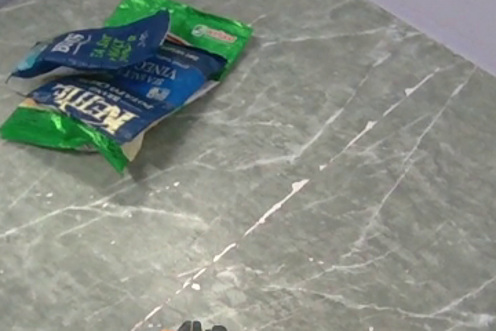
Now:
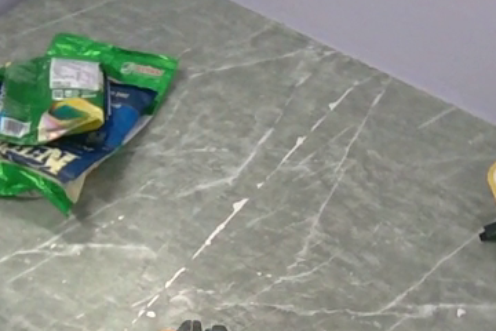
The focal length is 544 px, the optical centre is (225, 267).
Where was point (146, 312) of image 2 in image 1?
[191, 284]
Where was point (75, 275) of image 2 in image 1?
[124, 237]
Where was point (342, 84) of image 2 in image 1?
[422, 69]
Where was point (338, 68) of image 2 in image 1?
[420, 51]
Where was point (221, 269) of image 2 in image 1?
[272, 250]
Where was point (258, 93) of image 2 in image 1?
[332, 69]
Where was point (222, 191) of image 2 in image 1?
[283, 168]
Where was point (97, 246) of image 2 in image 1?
[149, 210]
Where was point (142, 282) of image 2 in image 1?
[191, 252]
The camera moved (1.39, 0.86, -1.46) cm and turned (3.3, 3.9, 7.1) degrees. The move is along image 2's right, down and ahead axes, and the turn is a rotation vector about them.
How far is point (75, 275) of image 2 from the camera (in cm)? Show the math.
Match in image 1: (124, 237)
Lens distortion: small
Corrected for the turn = (124, 237) rotated by (-3.3, -3.9, -7.1) degrees = (84, 283)
Parallax in x = 84 − 75 = 9 px, too small to triangulate
Depth by eye ≈ 58.7 cm
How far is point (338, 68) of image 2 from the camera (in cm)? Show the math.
Match in image 1: (420, 51)
Lens distortion: small
Corrected for the turn = (420, 51) rotated by (-3.3, -3.9, -7.1) degrees = (351, 71)
Parallax in x = 351 − 338 = 13 px
Pixels from centre = 351 − 225 = 126 px
Depth = (focal length × move right − pixels from centre × move ahead) ÷ parallax = (544 × 1.39 − 126 × (-1.46)) ÷ 13 = (756.16 − (-183.96)) ÷ 13 = 940.12 ÷ 13 = 72.3 cm
